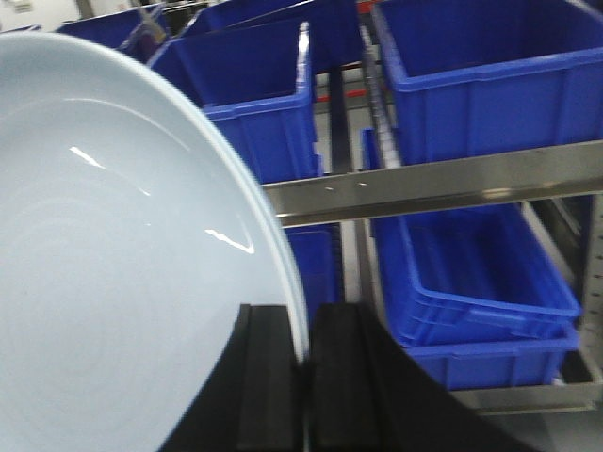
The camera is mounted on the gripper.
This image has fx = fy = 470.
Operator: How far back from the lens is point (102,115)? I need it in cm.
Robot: 13.6
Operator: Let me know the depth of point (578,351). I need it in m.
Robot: 1.125
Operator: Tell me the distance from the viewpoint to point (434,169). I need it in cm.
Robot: 74.0
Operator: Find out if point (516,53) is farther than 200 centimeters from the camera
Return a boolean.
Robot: False
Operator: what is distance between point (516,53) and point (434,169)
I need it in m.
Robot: 0.515
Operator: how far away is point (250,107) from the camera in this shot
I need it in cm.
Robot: 74.5
